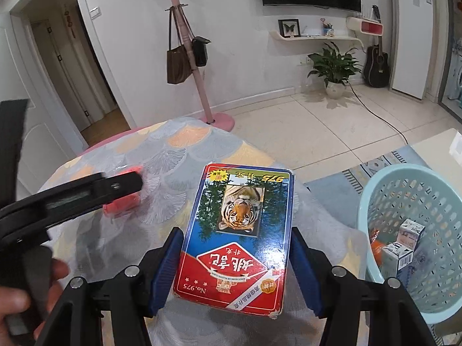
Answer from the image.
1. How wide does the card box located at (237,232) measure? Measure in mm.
I'd estimate 55 mm.
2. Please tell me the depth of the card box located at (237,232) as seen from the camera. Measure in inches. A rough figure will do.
Estimated at 4 in.
